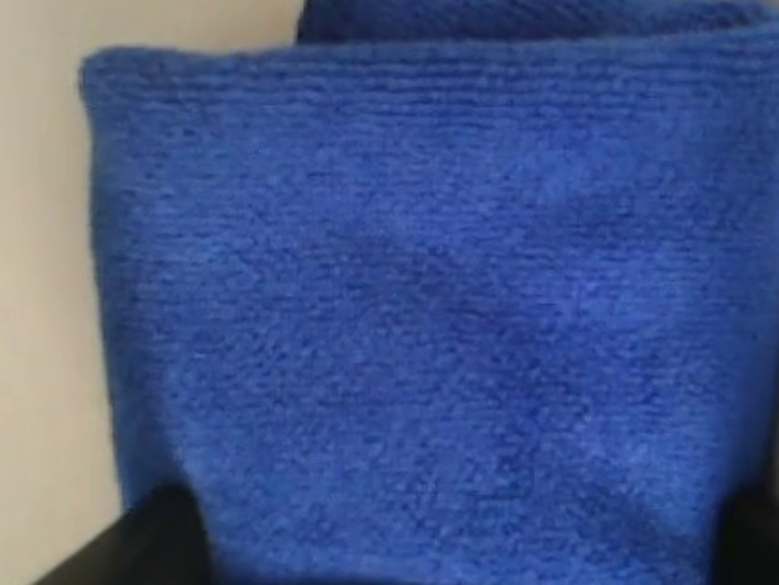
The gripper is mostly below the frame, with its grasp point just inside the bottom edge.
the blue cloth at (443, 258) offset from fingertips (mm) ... 2 to the left, 42 up, 5 back
